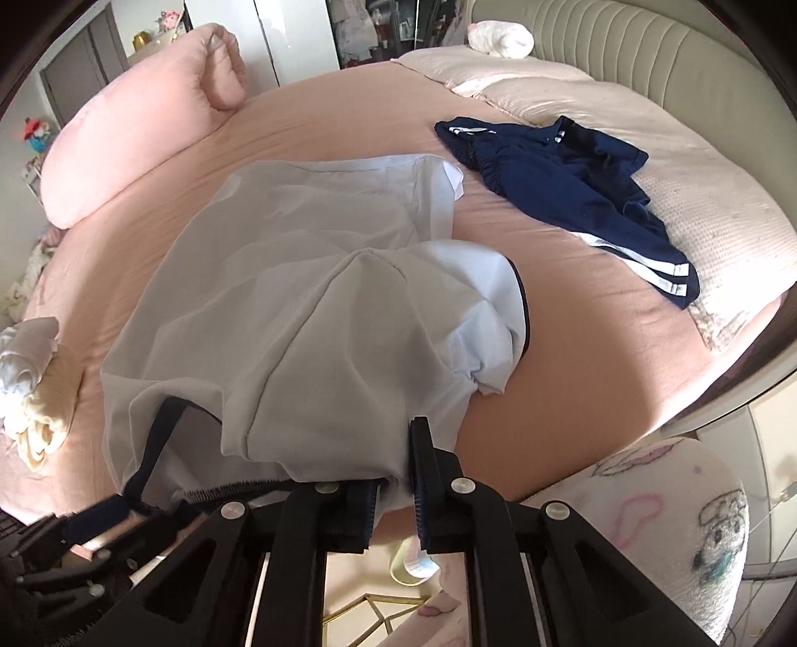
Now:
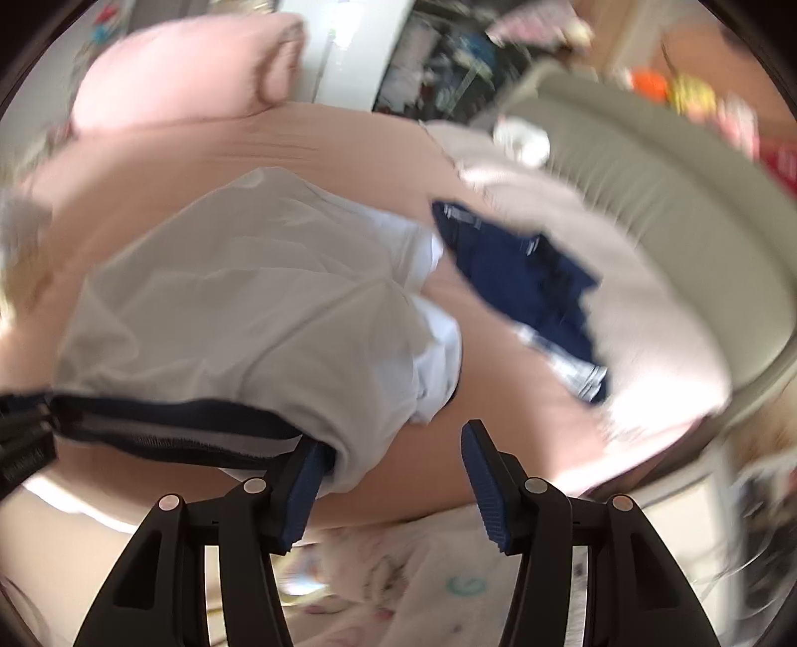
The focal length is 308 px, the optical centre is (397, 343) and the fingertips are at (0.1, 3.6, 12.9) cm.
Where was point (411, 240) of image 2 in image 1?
[423, 176]
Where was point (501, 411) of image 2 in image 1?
[589, 341]
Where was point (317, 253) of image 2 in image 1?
[321, 232]
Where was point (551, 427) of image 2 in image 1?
[650, 341]
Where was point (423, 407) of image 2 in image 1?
[486, 378]
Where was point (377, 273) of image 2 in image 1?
[392, 228]
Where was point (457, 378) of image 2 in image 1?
[524, 322]
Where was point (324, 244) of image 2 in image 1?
[328, 219]
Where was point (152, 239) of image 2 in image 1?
[146, 297]
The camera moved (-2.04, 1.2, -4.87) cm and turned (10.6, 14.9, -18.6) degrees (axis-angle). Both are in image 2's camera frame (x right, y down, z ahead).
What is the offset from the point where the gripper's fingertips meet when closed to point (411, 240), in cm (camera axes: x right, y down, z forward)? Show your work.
Same point in image 1: (423, 176)
Lens distortion: too large to triangulate
Depth by eye ≈ 34.8 cm
Right of the camera ≈ 1.6 cm
Down from the camera ≈ -12.1 cm
Offset = (right, down, depth) - fingertips = (1.6, -12.1, 34.8) - (0.1, 3.6, 12.9) = (1.5, -15.7, 21.9) cm
Between the fingers? no
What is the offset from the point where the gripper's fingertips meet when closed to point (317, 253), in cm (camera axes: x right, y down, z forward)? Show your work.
Same point in image 1: (321, 232)
Lens distortion: too large to triangulate
Depth by eye ≈ 29.5 cm
Right of the camera ≈ -8.2 cm
Down from the camera ≈ -9.1 cm
Offset = (right, down, depth) - fingertips = (-8.2, -9.1, 29.5) - (0.1, 3.6, 12.9) = (-8.3, -12.7, 16.6) cm
Between the fingers? no
